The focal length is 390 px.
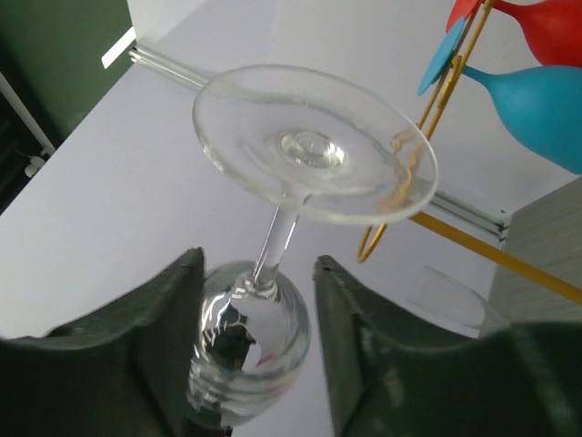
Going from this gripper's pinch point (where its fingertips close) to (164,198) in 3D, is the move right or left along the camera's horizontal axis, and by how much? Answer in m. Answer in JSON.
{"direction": "left", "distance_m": 0.254}

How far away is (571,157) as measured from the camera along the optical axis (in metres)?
0.367

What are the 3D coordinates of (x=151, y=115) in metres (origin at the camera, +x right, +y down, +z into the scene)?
(-0.320, -0.236, 0.878)

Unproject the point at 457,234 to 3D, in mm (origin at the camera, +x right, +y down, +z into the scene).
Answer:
(126, 12, 306)

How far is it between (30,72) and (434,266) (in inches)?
73.68

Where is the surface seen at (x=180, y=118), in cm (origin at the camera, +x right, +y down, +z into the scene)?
(-25.5, -22.9, 88.7)

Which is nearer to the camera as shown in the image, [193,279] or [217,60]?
[193,279]

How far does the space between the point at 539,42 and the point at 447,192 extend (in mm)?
529

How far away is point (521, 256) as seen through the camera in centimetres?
73.9

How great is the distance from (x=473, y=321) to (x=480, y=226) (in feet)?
1.421

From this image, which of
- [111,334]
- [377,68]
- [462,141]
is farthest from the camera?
[462,141]

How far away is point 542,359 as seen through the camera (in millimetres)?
35

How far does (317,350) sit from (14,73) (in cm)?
191.1

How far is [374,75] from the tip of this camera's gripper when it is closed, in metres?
0.645

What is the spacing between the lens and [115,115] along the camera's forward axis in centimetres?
86.3

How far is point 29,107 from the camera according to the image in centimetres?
193.3

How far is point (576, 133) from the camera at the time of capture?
1.154ft

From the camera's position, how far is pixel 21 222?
0.740m

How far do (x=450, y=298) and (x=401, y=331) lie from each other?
19.10 inches

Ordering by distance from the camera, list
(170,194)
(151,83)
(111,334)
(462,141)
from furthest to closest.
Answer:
(151,83)
(170,194)
(462,141)
(111,334)

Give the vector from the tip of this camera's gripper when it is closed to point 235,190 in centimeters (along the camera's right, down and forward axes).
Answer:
(-10.8, -7.7, 69.9)

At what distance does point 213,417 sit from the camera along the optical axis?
0.240 meters

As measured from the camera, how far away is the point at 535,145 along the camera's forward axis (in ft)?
1.240

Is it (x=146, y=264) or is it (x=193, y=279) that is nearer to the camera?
(x=193, y=279)

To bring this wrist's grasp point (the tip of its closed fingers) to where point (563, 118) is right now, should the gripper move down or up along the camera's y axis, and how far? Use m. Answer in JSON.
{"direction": "up", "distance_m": 0.103}

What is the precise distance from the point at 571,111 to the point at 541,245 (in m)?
0.425

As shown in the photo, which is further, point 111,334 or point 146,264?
point 146,264
